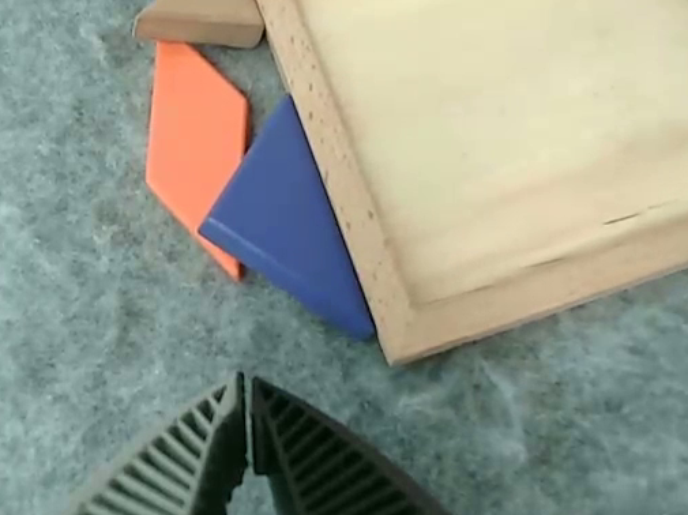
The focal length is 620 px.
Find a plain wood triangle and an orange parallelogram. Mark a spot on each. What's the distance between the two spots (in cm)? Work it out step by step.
Plain wood triangle: pixel (202, 14), depth ≈ 15.2 cm
Orange parallelogram: pixel (194, 142), depth ≈ 14.9 cm
Difference in the image plane ≈ 3.2 cm
Depth difference = 15.2 − 14.9 = 0.3 cm
Straight-line distance = √(difference in the image plane² + depth difference²) = √(3.2² + 0.3²) = 3.2 cm
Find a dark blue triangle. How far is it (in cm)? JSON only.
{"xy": [284, 218], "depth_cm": 13.6}
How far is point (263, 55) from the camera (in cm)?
15.4
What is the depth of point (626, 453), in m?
0.132
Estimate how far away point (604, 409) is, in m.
0.134
